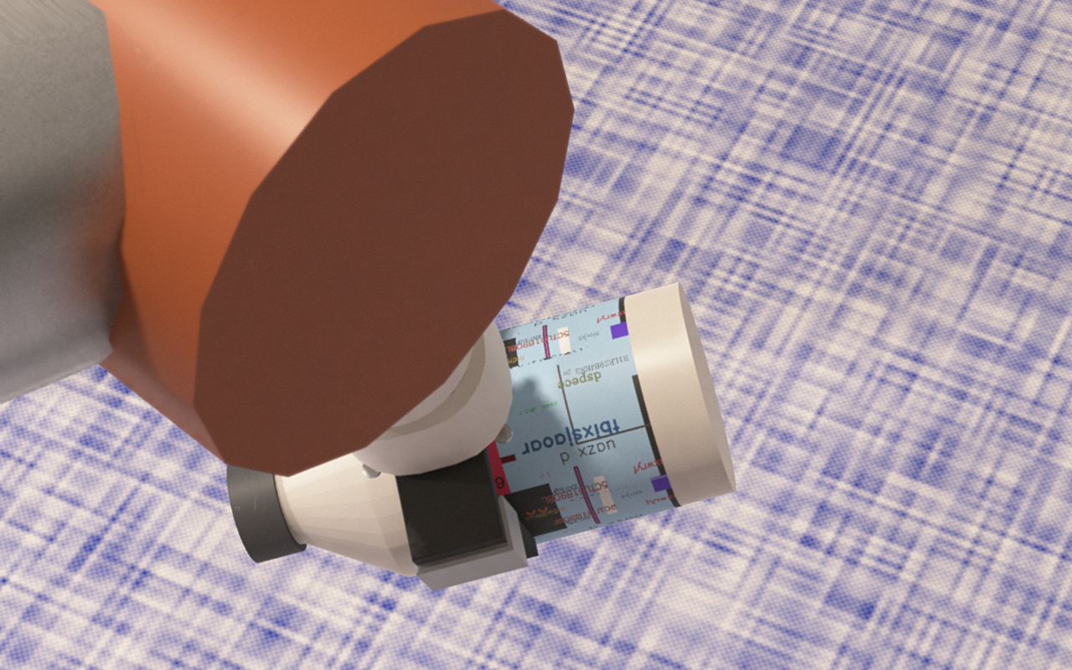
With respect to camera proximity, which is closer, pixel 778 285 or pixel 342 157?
pixel 342 157

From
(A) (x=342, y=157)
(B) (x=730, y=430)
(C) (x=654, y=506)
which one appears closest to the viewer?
(A) (x=342, y=157)

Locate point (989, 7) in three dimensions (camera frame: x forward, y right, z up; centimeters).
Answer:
(110.3, 18.8, 13.6)

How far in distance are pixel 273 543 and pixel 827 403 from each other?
300mm

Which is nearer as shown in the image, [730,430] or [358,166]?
[358,166]

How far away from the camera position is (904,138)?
105.2cm

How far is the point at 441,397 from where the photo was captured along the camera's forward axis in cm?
62.5

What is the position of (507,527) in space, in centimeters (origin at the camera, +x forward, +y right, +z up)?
(66.5, -0.7, -4.8)

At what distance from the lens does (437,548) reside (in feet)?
2.164

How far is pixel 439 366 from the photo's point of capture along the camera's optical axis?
51.7 centimetres

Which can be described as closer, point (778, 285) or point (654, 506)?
point (654, 506)

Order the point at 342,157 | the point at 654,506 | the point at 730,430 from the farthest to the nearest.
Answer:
1. the point at 730,430
2. the point at 654,506
3. the point at 342,157

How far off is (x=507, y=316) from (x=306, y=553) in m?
0.129

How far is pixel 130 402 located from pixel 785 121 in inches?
11.24

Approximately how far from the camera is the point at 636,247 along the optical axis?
3.328 ft

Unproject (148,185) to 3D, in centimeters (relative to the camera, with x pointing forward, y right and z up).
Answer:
(45.0, -6.6, 2.5)

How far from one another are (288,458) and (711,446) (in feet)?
0.729

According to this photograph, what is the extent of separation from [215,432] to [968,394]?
542mm

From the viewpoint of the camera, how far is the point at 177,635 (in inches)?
35.37

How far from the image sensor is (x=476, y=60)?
1.538ft

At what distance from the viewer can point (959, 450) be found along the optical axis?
94.9 cm

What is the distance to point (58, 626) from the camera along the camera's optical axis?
901mm

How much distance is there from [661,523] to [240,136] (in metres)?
0.505
